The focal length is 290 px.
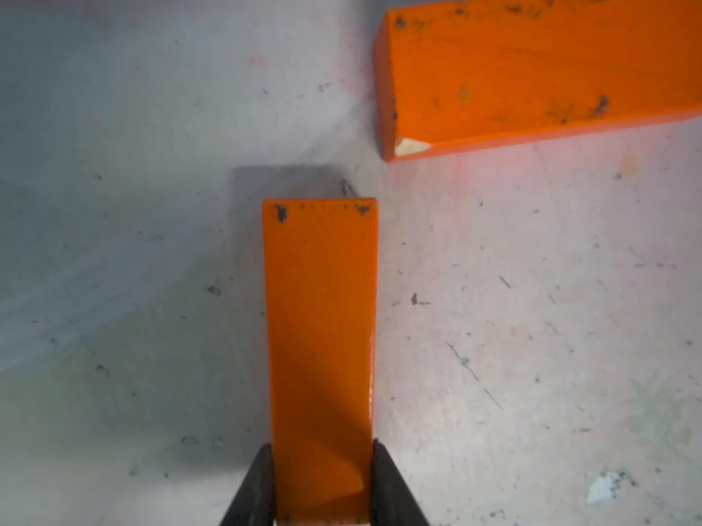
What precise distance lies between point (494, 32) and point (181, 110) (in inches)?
3.13

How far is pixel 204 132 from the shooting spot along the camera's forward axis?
7.8 centimetres

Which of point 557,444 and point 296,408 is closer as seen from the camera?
point 296,408

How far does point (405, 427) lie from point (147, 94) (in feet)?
0.388

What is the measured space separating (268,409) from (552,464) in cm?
10.0

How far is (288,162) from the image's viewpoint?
8.2cm

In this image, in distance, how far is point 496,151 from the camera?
90mm

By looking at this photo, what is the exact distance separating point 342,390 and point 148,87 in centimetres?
9.0

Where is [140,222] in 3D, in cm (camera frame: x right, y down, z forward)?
(-6.0, -1.1, 7.8)

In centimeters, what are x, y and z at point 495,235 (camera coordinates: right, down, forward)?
(4.2, -0.7, 9.3)

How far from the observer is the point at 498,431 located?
0.102 metres

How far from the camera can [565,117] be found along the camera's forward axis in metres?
0.080

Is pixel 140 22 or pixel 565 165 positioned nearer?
pixel 140 22

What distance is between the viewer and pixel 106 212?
0.077 metres

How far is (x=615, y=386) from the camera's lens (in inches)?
4.17

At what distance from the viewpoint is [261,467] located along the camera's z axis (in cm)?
7.5
